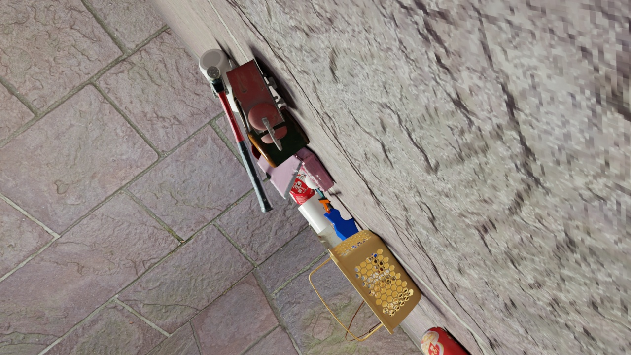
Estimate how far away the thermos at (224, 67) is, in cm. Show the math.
Edges: (198, 63), (237, 109)
True size across the view ≈ 15.0 cm
Size in the image = √((237 - 198)² + (109 - 63)²) = 60 px
Focal length ≈ 450 px
Depth = focal length × true size / size in the image = 450 × 15.0 / 60 = 112.5 cm
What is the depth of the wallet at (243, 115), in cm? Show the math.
Edges: (232, 89), (249, 132)
True size across the view ≈ 10.4 cm
Size in the image = √((249 - 232)² + (132 - 89)²) = 46 px
Depth = focal length × true size / size in the image = 450 × 10.4 / 46 = 101.7 cm
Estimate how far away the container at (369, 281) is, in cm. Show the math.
Edges: (346, 238), (407, 316)
True size across the view ≈ 20.1 cm
Size in the image = √((407 - 346)² + (316 - 238)²) = 99 px
Depth = focal length × true size / size in the image = 450 × 20.1 / 99 = 91.4 cm
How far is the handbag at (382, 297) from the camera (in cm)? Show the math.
Edges: (355, 267), (398, 324)
True size across the view ≈ 17.9 cm
Size in the image = √((398 - 355)² + (324 - 267)²) = 71 px
Depth = focal length × true size / size in the image = 450 × 17.9 / 71 = 113.5 cm
